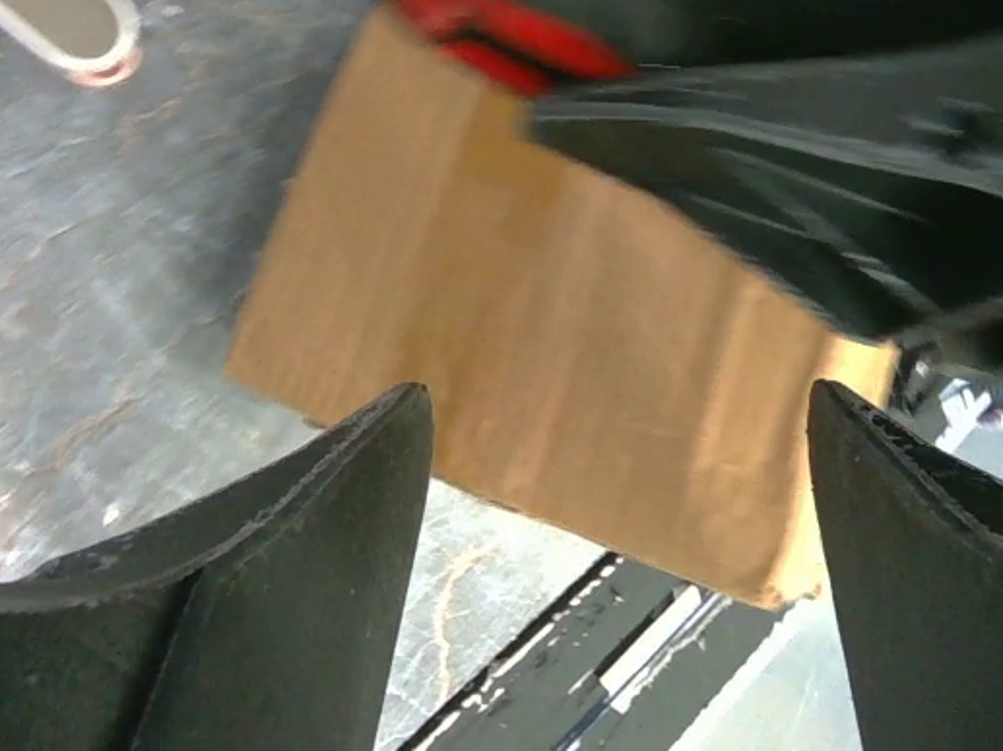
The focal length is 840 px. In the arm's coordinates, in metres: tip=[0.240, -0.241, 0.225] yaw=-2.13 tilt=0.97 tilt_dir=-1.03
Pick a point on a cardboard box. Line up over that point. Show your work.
Cardboard box: at (478, 274)
Where the gripper would land: (397, 331)
Error right in the image ≈ 0.019 m
Error up in the image ≈ 0.018 m
Image right, in the arm's axes = (cos(yaw), sin(yaw)) = (cos(-2.13), sin(-2.13)) = (-0.531, -0.848)
Image up, in the arm's axes = (-sin(yaw), cos(yaw)) = (0.848, -0.531)
Move = error right · image right + error up · image up = 0.019 · (-0.531, -0.848) + 0.018 · (0.848, -0.531) = (0.005, -0.026) m
Target = tip + move = (0.240, -0.241) + (0.005, -0.026) = (0.245, -0.267) m
Length of the move = √(0.005² + (-0.026)²) = 0.026 m
Lined up before moving (within 0.02 m)? 0.026 ≥ 0.02, so no
